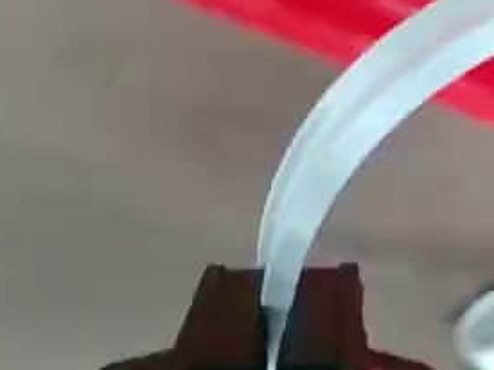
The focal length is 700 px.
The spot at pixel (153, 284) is 0 mm above the table.
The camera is 307 mm above the table.
